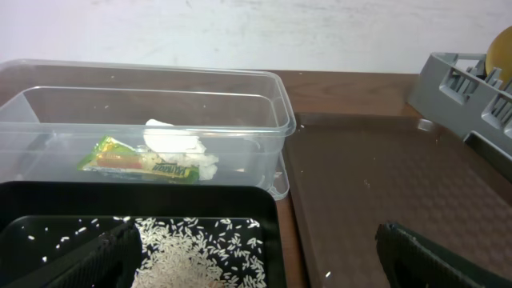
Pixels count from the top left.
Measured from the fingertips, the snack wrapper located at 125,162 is 20.5 centimetres away.
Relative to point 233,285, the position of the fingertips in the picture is higher.
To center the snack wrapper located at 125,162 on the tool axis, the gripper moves 13.0 centimetres left and 5.6 centimetres down.
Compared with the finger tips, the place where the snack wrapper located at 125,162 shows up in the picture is higher.
